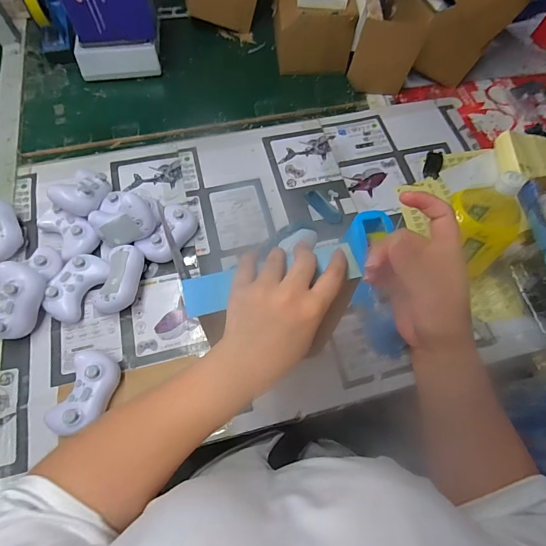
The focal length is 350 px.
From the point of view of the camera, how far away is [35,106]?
30.80 inches

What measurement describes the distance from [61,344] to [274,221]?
40.7cm

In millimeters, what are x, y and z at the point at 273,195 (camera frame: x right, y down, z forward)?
(2, -152, 686)

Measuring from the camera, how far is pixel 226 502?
0.219 m

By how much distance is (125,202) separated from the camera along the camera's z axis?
549mm

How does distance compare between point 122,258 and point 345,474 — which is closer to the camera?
point 345,474

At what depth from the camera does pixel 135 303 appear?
0.581 metres

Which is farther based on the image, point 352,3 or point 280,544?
point 352,3

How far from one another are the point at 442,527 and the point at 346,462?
77 mm

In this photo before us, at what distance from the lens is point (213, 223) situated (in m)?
0.656

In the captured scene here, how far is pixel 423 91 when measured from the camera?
2.716ft

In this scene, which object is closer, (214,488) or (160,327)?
(214,488)

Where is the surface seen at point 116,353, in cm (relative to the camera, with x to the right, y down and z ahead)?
(-24.1, 12.4, 54.4)

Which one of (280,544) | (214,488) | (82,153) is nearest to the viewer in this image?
(280,544)

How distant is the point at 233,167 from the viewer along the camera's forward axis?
0.711 metres

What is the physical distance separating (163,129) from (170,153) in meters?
0.075

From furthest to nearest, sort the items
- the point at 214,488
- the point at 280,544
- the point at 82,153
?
the point at 82,153, the point at 214,488, the point at 280,544

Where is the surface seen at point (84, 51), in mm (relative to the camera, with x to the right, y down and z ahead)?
(-412, -484, 770)

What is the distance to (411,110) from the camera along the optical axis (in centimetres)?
80.6

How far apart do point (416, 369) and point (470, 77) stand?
86.3 cm

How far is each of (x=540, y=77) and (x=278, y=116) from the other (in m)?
0.654

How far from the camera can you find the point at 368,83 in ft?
2.559

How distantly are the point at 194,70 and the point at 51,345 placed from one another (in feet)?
2.247
